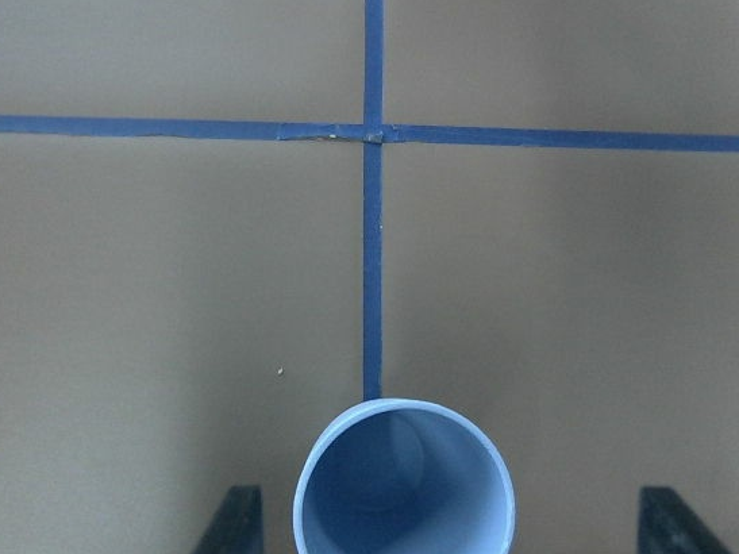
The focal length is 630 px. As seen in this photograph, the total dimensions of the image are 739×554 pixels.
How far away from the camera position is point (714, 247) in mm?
346

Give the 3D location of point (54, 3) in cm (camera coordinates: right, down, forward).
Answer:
(-16.3, -14.2, 33.2)

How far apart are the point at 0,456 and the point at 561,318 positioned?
0.954 feet

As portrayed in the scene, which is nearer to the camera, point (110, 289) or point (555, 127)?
point (110, 289)

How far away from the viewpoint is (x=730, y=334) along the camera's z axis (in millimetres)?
342

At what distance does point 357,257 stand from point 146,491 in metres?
0.156

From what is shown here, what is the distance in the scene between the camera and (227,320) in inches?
12.73

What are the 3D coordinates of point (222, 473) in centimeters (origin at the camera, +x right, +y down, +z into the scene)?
(-7.3, 9.8, 31.6)

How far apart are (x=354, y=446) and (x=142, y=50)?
233 millimetres

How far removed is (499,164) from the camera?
0.342 m

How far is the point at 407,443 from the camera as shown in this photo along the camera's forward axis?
32.3cm

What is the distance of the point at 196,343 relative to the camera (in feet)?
1.054

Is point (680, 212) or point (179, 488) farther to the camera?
point (680, 212)

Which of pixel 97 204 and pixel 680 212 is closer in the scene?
pixel 97 204

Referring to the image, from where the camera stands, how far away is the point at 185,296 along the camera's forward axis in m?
0.323

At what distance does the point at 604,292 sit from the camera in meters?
0.339

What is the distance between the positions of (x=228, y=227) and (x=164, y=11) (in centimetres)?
12.0

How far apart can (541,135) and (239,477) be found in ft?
0.794

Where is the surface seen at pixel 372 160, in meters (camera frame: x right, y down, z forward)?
(0.002, -0.063, 0.337)

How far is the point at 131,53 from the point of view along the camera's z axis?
332 mm
